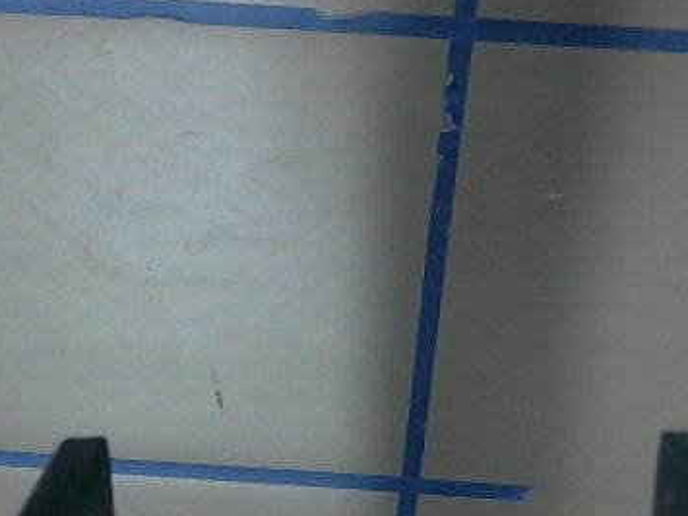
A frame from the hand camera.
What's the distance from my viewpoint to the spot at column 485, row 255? Approximately 429 millimetres.
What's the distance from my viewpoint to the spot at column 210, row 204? Approximately 419 millimetres.
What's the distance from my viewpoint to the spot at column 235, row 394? Approximately 457 millimetres.
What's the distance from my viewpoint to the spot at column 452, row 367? Approximately 452 millimetres.
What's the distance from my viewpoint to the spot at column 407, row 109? Approximately 403 millimetres.
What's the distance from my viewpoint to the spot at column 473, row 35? Approximately 391 millimetres.
